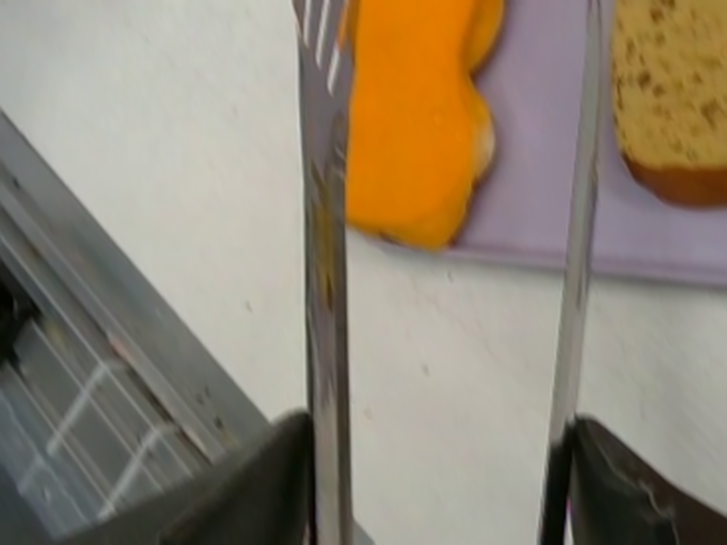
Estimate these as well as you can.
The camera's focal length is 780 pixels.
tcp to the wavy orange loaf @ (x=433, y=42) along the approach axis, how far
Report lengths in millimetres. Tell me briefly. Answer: 184 millimetres along the approach axis.
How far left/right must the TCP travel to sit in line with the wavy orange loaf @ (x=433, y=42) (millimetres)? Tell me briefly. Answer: Probably 9 millimetres to the left.
